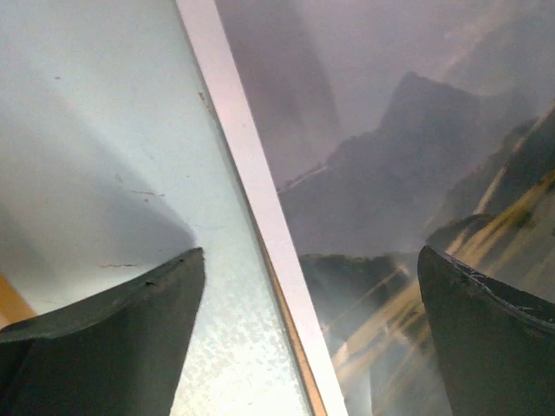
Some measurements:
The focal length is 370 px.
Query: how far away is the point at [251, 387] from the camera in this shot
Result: 8 inches
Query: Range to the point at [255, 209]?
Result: 6 inches
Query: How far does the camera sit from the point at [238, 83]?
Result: 6 inches
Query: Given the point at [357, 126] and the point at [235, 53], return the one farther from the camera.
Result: the point at [357, 126]
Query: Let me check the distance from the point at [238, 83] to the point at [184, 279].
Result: 3 inches
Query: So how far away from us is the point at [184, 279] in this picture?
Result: 5 inches
